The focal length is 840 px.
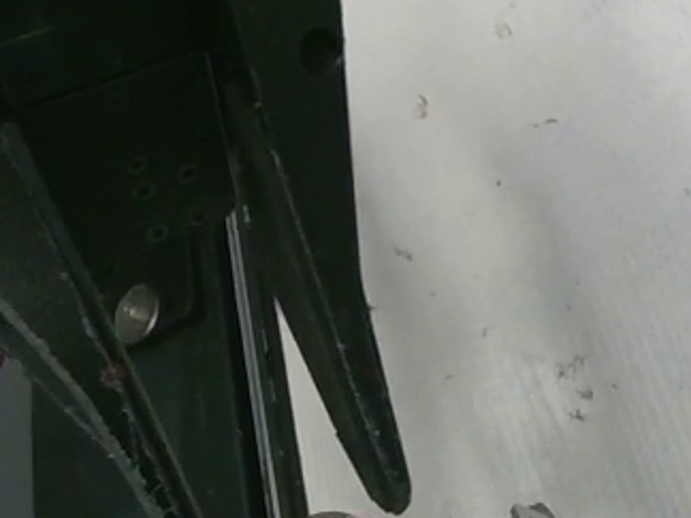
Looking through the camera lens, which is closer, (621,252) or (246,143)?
(246,143)

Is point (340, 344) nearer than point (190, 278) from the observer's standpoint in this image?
Yes

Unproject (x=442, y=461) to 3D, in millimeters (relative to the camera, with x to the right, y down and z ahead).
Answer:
(34, 70, 297)

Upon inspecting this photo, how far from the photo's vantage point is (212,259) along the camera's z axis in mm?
395

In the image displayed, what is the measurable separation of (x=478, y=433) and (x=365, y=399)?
16.5cm

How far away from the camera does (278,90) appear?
0.426ft

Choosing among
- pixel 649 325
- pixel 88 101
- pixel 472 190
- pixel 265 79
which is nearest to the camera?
pixel 265 79

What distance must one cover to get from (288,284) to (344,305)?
0.048ft

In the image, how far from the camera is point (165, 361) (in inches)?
15.41

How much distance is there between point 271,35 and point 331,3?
0.01m

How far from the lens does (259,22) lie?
5.00 inches

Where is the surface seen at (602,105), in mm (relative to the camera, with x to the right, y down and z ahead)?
(93, -56, 303)

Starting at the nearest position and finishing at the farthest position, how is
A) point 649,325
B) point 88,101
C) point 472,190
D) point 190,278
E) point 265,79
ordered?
point 265,79
point 88,101
point 649,325
point 472,190
point 190,278

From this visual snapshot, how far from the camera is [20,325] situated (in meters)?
0.13

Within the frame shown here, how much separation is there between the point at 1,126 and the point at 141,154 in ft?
0.15

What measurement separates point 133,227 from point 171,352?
22.6cm

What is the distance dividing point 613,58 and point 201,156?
7.66 inches

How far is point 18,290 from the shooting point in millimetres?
124

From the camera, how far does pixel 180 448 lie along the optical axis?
0.37 m

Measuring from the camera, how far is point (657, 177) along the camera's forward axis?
0.28m

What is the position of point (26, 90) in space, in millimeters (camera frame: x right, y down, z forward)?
(-56, -30, 145)

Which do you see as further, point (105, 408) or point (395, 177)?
point (395, 177)

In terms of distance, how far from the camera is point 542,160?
31.1cm
